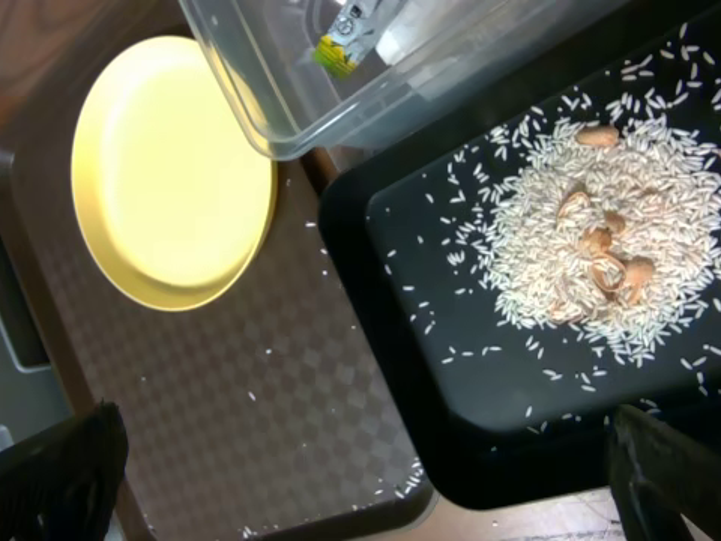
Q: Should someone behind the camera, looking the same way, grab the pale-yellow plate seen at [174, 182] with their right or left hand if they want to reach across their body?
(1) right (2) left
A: (1)
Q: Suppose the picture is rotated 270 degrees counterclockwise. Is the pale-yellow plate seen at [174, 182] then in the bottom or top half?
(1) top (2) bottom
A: (1)
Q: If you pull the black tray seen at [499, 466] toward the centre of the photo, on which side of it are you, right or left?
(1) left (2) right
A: (1)
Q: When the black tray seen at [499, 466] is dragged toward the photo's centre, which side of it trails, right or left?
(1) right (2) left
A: (1)
